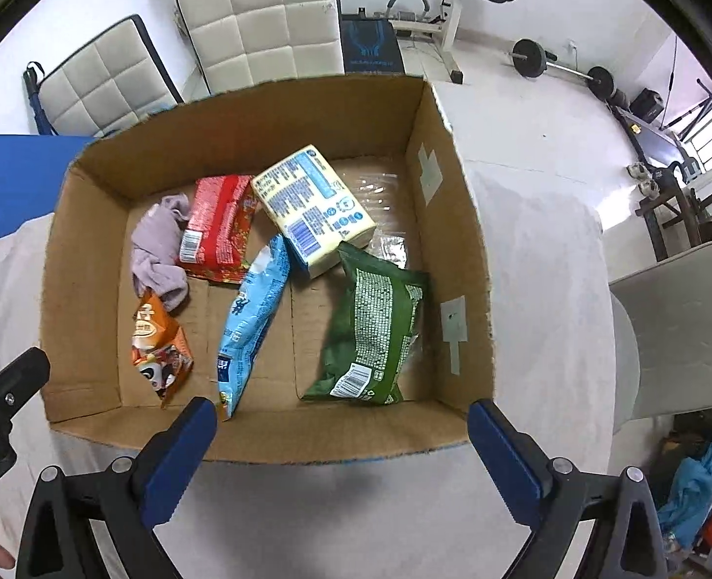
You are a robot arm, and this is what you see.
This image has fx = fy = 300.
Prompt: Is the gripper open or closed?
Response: The gripper is open.

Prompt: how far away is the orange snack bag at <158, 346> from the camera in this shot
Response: 196 mm

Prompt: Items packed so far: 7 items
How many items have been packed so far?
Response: 7 items

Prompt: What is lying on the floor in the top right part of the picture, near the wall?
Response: A barbell with black weights

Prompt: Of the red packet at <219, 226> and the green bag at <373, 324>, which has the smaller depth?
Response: The green bag

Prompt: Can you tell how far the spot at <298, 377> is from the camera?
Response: 217 mm

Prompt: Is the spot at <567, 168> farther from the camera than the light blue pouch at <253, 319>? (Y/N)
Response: Y

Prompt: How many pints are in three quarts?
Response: Six pints

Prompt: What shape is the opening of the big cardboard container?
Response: It is roughly rectangular.

